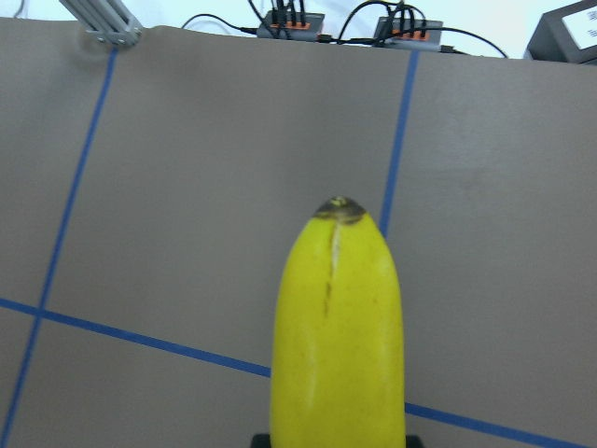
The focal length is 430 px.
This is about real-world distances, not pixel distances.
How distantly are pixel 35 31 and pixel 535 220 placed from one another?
729mm

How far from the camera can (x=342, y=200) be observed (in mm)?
136

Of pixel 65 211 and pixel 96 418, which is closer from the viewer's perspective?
pixel 96 418

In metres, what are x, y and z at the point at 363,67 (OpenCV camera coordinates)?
(0.081, -0.193, 0.538)

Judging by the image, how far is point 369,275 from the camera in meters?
0.122

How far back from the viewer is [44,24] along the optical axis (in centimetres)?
64.2

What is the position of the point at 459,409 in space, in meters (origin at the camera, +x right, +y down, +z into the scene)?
(0.159, 0.185, 0.426)

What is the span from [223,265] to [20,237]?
12.09 inches

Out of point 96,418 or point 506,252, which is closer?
point 506,252

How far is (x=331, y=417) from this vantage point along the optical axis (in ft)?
0.375

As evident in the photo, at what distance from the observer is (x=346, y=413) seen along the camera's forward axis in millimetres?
114

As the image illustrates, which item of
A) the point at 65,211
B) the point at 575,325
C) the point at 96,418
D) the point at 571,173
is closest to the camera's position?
the point at 575,325

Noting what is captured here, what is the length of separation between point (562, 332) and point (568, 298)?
0.113 ft

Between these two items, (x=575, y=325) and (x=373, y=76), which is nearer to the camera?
(x=575, y=325)

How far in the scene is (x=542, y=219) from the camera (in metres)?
0.444

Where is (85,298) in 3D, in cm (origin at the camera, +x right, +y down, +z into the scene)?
(-27.9, 9.9, 56.3)

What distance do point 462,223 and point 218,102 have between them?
13.55 inches

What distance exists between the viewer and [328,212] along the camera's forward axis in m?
0.133

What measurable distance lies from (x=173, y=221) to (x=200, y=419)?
0.241 meters

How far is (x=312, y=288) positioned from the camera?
0.401ft

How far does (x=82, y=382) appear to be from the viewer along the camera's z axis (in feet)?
1.774

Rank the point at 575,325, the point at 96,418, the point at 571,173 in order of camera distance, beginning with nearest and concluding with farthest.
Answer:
the point at 575,325 < the point at 571,173 < the point at 96,418

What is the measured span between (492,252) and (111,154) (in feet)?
1.648
